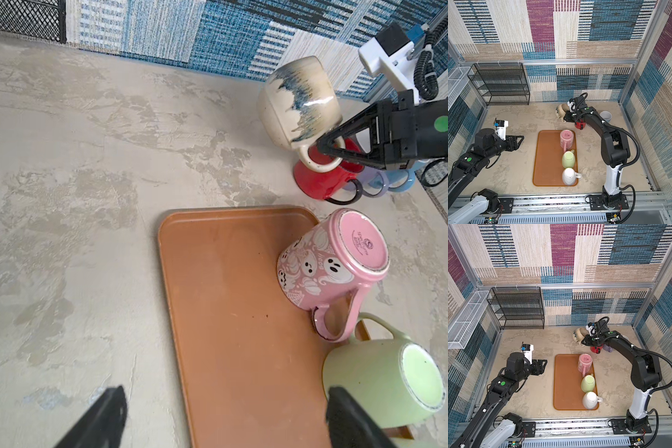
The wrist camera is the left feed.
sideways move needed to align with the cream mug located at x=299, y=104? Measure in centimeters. Right: 8.8 centimeters
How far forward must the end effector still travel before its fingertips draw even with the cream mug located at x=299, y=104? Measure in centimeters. About 28.8 centimeters
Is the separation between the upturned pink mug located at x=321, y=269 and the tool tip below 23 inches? Yes
